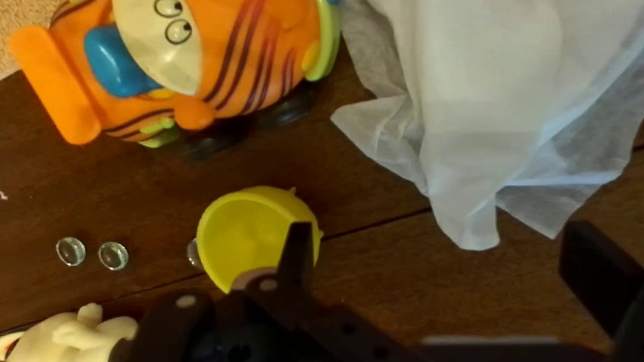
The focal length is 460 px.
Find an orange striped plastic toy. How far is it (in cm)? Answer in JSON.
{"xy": [230, 26], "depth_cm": 16.5}
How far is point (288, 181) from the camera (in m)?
0.243
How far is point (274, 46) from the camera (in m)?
0.169
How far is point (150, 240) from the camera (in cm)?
28.3
